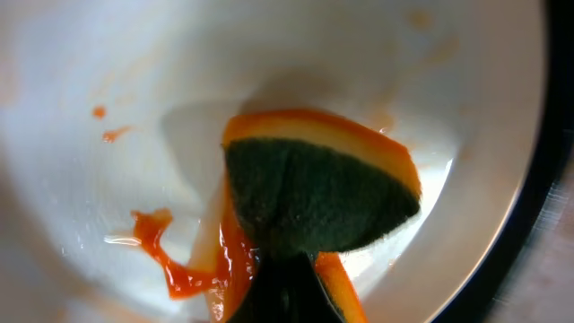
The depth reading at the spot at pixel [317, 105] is 11 centimetres.
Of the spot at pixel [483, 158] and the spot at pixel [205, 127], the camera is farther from the spot at pixel [483, 158].
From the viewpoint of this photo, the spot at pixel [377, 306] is 13 centimetres away.
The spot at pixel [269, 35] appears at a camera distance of 10 centimetres.
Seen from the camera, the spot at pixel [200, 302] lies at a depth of 11 centimetres.
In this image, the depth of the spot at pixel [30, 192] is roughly 10 centimetres.
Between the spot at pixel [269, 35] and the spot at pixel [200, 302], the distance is 10 centimetres.
